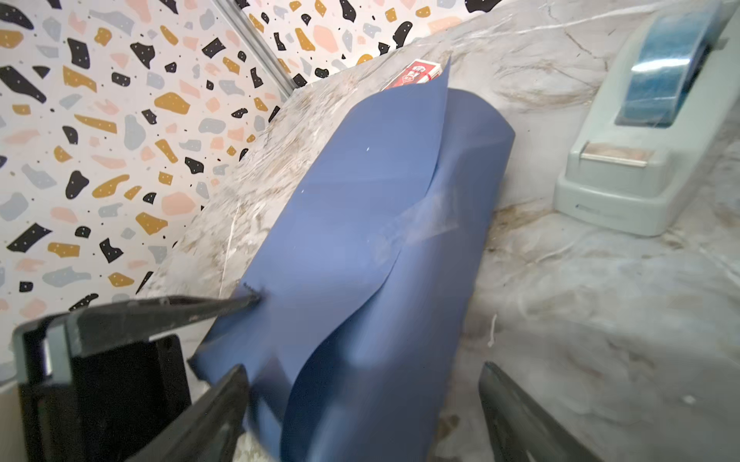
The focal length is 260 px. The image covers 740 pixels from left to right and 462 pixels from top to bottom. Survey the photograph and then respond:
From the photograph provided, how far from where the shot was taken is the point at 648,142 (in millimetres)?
131

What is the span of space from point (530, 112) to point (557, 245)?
127 millimetres

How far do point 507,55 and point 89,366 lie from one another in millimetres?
412

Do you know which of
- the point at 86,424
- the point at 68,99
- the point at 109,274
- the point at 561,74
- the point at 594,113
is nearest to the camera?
the point at 86,424

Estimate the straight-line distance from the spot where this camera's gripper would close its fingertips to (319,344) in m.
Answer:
0.02

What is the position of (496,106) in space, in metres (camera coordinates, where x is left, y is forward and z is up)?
(-0.128, 0.251, 0.110)

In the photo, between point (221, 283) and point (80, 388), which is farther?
point (221, 283)

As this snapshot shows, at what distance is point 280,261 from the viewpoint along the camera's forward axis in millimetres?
168

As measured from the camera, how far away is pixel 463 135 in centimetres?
15.2

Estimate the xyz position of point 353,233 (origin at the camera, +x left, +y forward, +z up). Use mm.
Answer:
(6, 145, -3)

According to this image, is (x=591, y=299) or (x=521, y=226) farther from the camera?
(x=521, y=226)

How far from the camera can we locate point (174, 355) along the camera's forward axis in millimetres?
175

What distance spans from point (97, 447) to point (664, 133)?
1.010ft

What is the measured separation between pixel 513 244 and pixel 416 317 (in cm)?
9.9

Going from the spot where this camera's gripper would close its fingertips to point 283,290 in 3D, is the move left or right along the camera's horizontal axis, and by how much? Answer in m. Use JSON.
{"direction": "left", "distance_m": 0.046}

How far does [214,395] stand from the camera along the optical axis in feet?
0.25

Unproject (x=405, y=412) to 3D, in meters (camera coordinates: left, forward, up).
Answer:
(-0.017, 0.110, -0.073)

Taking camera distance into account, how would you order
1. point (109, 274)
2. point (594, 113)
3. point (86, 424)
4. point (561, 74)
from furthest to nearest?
point (109, 274), point (561, 74), point (594, 113), point (86, 424)

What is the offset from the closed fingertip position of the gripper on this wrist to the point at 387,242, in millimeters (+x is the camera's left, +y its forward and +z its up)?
(-13, 34, 44)

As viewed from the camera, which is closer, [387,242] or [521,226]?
[387,242]

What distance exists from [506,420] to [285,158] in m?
0.47

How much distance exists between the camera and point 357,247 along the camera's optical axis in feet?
0.45

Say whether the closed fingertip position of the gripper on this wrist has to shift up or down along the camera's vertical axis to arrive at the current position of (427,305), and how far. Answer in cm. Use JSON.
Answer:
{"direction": "up", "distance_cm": 1.8}

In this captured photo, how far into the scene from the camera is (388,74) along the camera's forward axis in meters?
0.43

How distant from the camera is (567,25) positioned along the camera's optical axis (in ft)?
0.85

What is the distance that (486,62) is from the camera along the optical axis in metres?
0.30

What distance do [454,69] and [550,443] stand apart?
0.36 meters
